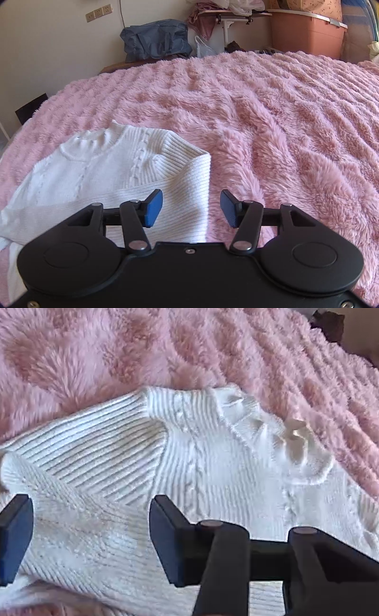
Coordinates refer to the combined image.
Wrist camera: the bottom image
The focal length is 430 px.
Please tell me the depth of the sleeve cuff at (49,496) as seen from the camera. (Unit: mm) Depth: 234 mm.
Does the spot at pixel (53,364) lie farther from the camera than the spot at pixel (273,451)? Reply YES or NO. NO.
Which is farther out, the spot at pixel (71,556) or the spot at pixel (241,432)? Farther: the spot at pixel (241,432)
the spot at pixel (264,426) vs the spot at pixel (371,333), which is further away The farther one is the spot at pixel (371,333).
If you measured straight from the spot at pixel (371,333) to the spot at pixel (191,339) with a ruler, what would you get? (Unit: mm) Estimated: 1560 mm.
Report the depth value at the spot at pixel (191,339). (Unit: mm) Somewhere near 457 mm.
